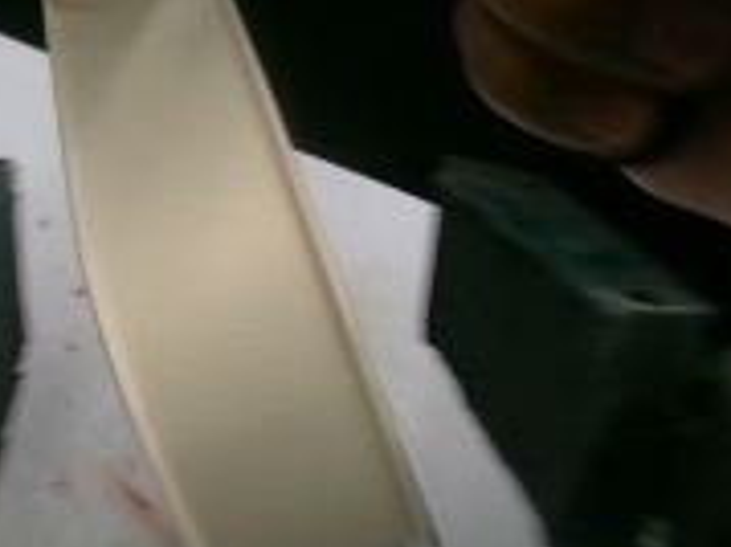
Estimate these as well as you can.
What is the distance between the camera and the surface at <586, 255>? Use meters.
0.098 m

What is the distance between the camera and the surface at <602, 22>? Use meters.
0.155 m

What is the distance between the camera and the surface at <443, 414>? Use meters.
0.313 m

